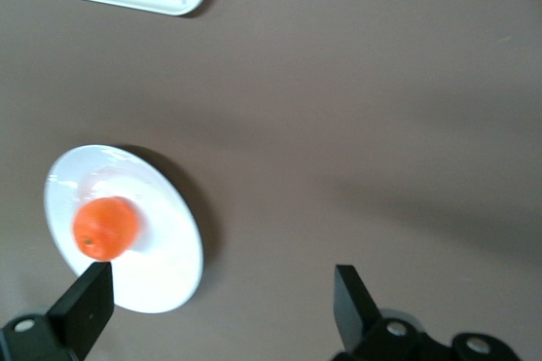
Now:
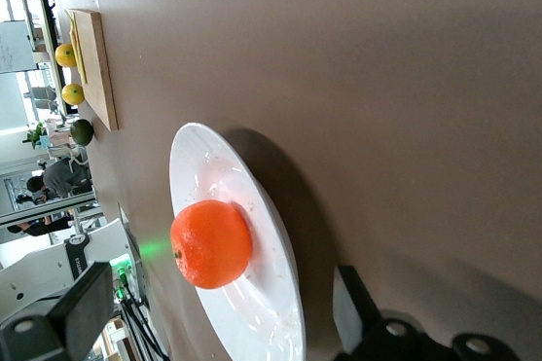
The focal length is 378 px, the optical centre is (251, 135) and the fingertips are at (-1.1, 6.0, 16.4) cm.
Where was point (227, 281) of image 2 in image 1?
[124, 250]
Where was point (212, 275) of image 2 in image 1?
[117, 249]
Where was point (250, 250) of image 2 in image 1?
[138, 226]
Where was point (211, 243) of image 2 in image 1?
[116, 227]
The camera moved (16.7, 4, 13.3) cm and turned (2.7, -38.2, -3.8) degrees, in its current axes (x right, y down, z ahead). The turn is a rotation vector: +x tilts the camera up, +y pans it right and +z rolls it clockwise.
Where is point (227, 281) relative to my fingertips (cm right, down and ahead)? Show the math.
Same point in image 1: (124, 250)
Lens distortion: small
Without the rotation = (124, 250) rotated by (-2.7, 38.2, 3.8) degrees = (377, 270)
Disparity in x = 377 − 227 = 150 px
Pixels from centre = 377 − 251 = 126 px
Depth = (focal length × move right − pixels from centre × move ahead) ÷ disparity = (378 × 16.7 − 126 × 13.3) ÷ 150 = (6312.6 − 1675.8) ÷ 150 = 4636.8 ÷ 150 = 30.9 cm
Right of the camera = (x − centre x) × depth ÷ focal length = (227 − 251) × 30.9 ÷ 378 = -2.0 cm
Down from the camera = (y − centre y) × depth ÷ focal length = (281 − 135) × 30.9 ÷ 378 = 11.9 cm
Offset = (right, down, depth) − fingertips = (-2.0, 11.9, 30.9) − (-1.1, 6.0, 16.4) = (-0.9, 5.9, 14.5) cm
Between the fingers? no
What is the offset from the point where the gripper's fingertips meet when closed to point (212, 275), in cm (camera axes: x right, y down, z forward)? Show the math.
Same point in image 1: (117, 249)
Lens distortion: small
Without the rotation = (117, 249) rotated by (-2.7, 38.2, 3.8) degrees = (370, 267)
Disparity in x = 370 − 212 = 158 px
Pixels from centre = 370 − 251 = 119 px
Depth = (focal length × move right − pixels from centre × move ahead) ÷ disparity = (378 × 16.7 − 119 × 13.3) ÷ 158 = (6312.6 − 1582.7) ÷ 158 = 4729.9 ÷ 158 = 29.9 cm
Right of the camera = (x − centre x) × depth ÷ focal length = (212 − 251) × 29.9 ÷ 378 = -3.1 cm
Down from the camera = (y − centre y) × depth ÷ focal length = (275 − 135) × 29.9 ÷ 378 = 11.1 cm
Offset = (right, down, depth) − fingertips = (-3.1, 11.1, 29.9) − (-1.1, 6.0, 16.4) = (-2.0, 5.1, 13.5) cm
Between the fingers? no
